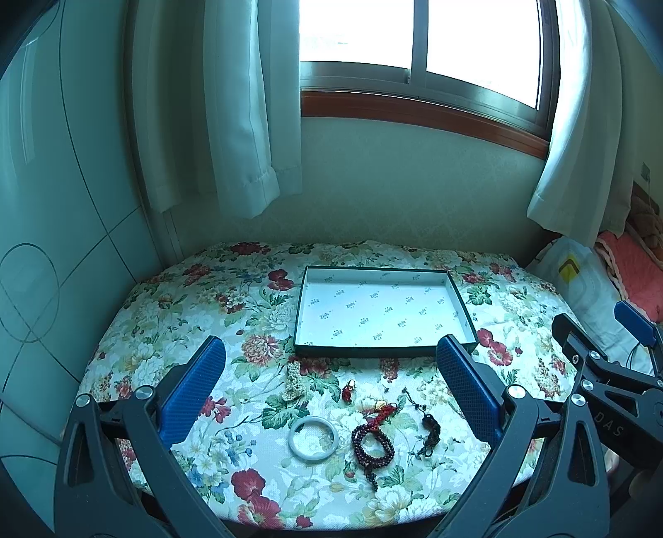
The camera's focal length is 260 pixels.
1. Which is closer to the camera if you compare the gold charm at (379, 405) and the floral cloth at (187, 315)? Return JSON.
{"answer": "gold charm"}
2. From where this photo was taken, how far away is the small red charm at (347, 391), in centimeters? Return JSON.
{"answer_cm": 35.0}
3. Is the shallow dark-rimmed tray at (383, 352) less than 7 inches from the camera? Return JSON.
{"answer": false}
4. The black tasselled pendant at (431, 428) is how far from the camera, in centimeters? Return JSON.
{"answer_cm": 30.3}
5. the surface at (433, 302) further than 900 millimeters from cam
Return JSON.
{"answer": false}
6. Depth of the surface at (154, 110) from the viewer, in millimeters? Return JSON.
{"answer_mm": 405}
